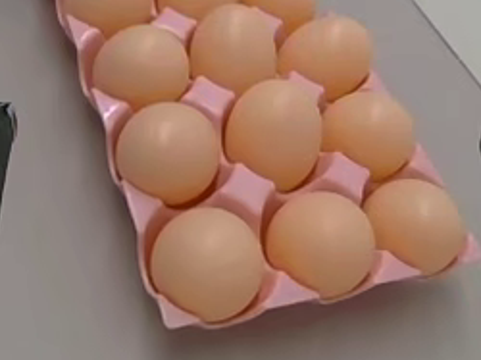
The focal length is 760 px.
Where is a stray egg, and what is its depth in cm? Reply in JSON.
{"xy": [204, 264], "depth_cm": 24.8}
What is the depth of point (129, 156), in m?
0.276
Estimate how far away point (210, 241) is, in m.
0.253
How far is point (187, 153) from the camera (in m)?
0.277
